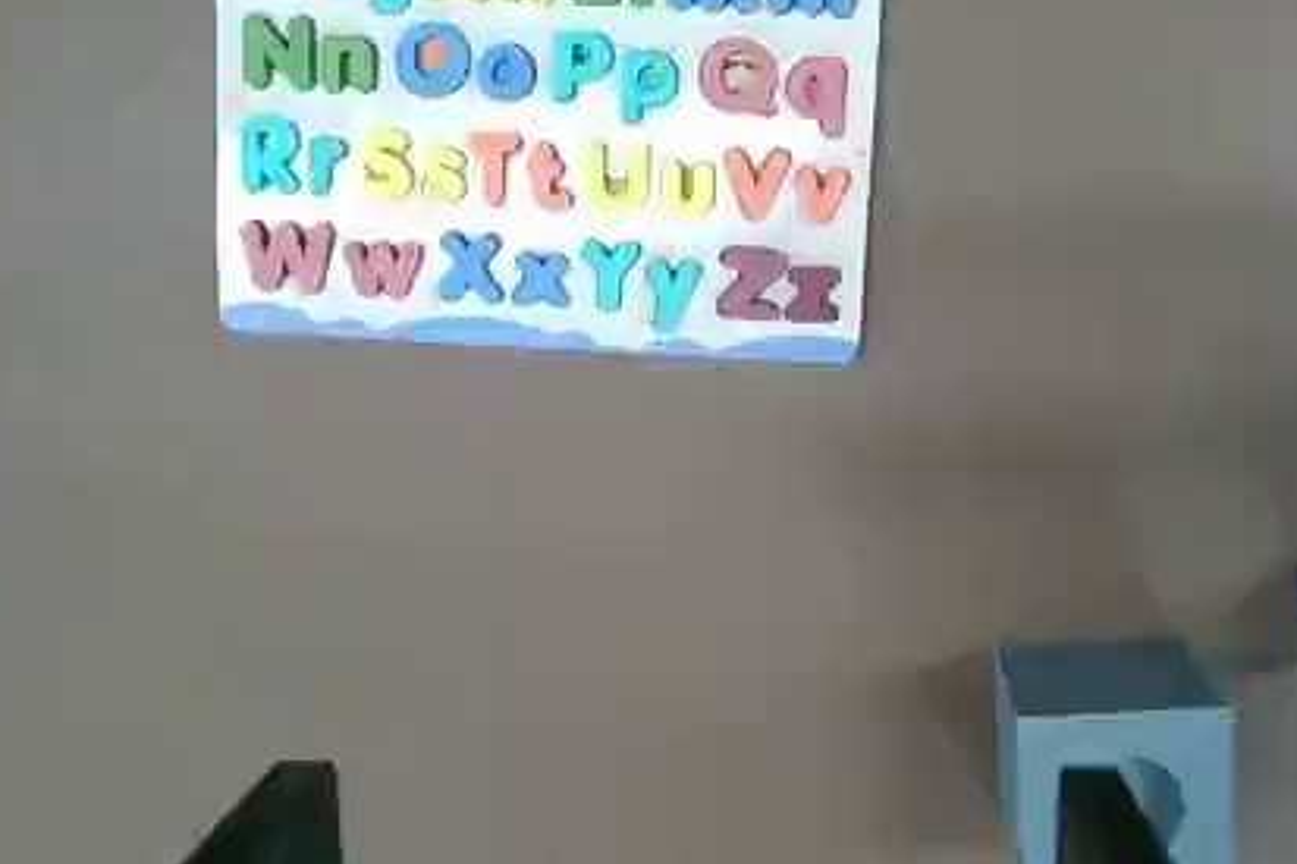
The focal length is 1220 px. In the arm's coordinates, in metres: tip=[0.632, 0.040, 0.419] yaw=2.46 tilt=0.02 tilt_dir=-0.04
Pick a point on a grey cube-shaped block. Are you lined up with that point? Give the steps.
Grey cube-shaped block: at (1132, 708)
Spot straight below the gripper: (783, 372)
Offset right in the picture ≈ 0.148 m
Offset up in the picture ≈ -0.135 m
Picture right, in the arm's axes = (cos(yaw), sin(yaw)) = (cos(2.46), sin(2.46)) = (-0.777, 0.630)
Picture up, in the arm's axes = (-sin(yaw), cos(yaw)) = (-0.630, -0.777)
Move = offset right × picture right + offset up × picture up = 0.148 × (-0.777, 0.630) + (-0.135) × (-0.630, -0.777) = (-0.030, 0.198) m
New position = tip + move = (0.632, 0.040) + (-0.030, 0.198) = (0.602, 0.238) m
Distance to move = √((-0.030)² + 0.198²) = 0.200 m
Lined up (within 0.02 m)? 0.200 ≥ 0.02, so no
